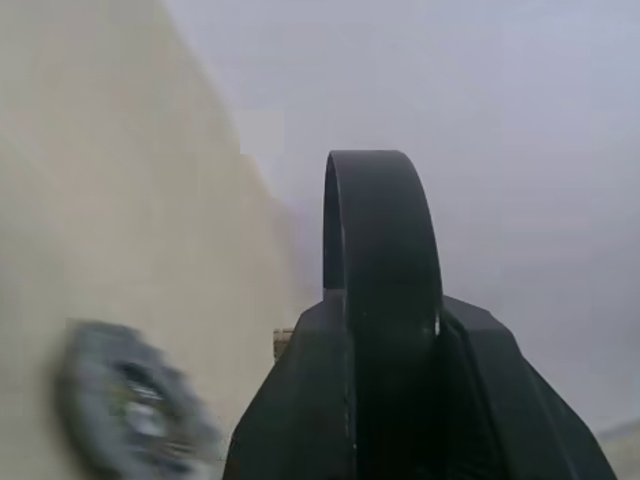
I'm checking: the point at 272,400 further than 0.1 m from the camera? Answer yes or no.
No.
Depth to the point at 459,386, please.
0.069 m, roughly.
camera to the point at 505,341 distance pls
Roughly 0.072 m.
